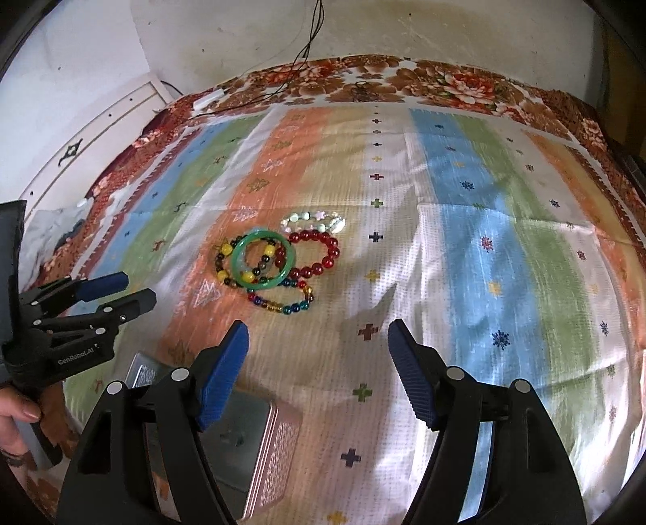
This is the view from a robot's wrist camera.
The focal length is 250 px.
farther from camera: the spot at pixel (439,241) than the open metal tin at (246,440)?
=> yes
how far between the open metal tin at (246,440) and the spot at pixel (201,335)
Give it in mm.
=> 157 mm
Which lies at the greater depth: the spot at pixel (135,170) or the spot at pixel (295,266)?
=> the spot at pixel (135,170)
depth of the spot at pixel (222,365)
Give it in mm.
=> 82 mm
